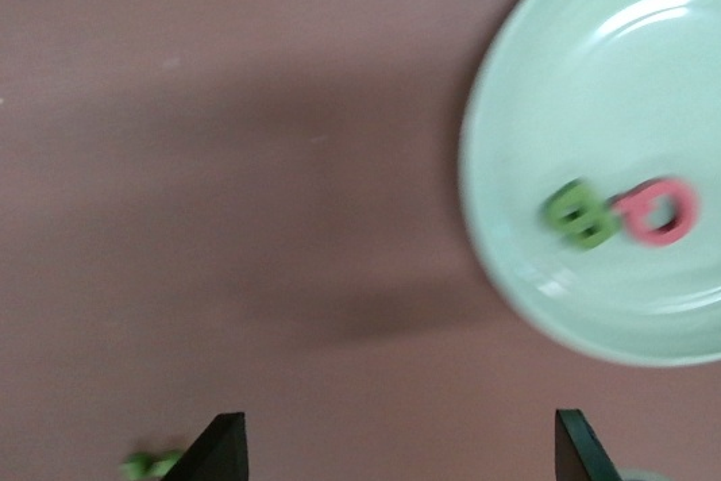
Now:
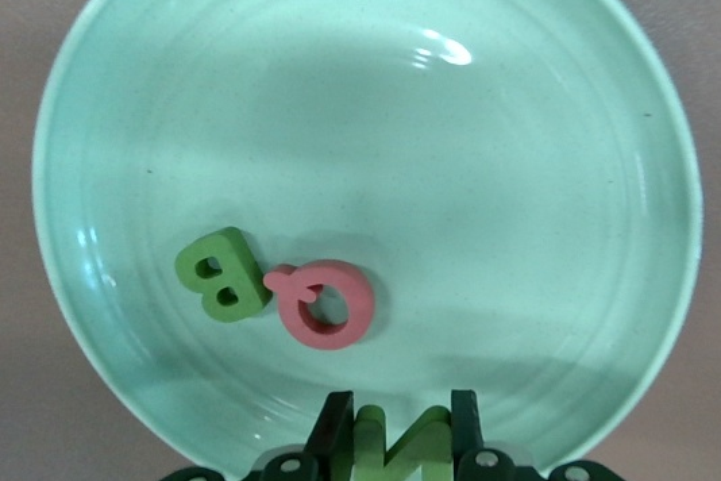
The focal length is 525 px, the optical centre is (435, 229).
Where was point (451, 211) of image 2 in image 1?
out of view
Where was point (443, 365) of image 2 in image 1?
out of view
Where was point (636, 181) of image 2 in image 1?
out of view
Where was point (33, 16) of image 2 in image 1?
[403, 77]
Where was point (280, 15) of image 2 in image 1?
[588, 11]
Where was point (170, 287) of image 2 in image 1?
[540, 239]
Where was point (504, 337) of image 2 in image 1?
out of view
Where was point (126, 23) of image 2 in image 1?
[503, 52]
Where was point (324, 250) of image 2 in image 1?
[646, 173]
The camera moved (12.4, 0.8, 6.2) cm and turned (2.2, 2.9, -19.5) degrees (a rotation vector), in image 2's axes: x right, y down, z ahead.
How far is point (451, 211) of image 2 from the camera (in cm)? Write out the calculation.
Match in image 1: out of view, so can't triangulate
Estimated depth: about 17.3 cm
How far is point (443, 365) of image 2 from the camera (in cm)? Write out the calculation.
Match in image 1: out of view, so can't triangulate
Estimated depth: about 18.8 cm
